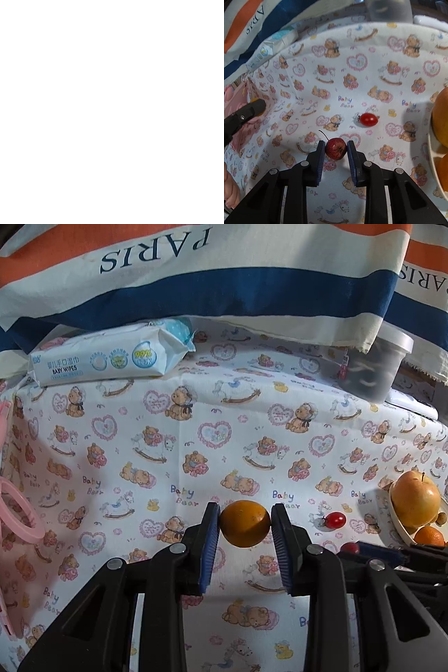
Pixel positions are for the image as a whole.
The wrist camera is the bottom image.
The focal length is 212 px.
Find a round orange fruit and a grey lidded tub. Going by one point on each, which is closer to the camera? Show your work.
Round orange fruit: at (244, 524), depth ≈ 10.7 cm
Grey lidded tub: at (375, 365), depth ≈ 21.3 cm
Depths: 10.7 < 21.3
Closer to the camera: round orange fruit
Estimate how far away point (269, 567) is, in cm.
19.2
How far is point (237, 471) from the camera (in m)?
0.26
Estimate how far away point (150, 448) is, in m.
0.23
